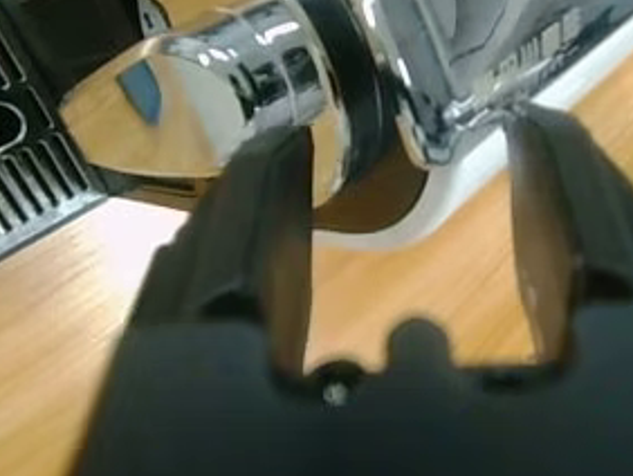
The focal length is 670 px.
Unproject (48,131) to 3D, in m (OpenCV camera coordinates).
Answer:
(-0.100, -0.041, 0.261)

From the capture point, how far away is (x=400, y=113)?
0.426ft

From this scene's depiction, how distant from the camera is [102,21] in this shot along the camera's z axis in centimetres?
18.8

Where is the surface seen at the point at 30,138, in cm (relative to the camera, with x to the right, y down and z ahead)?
(-10.5, -3.8, 25.7)

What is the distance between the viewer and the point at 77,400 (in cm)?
30.6

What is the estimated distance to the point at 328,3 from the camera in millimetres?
121

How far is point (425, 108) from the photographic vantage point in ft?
0.411

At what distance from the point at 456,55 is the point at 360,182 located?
39 mm

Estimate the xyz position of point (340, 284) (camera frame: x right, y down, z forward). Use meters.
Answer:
(0.014, 0.026, 0.392)

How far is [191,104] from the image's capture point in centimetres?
12.7

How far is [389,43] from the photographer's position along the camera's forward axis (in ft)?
0.389

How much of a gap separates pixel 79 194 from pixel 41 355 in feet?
0.239

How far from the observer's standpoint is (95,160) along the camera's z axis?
0.527 feet

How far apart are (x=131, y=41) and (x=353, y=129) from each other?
80mm

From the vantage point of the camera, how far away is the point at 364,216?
160 mm
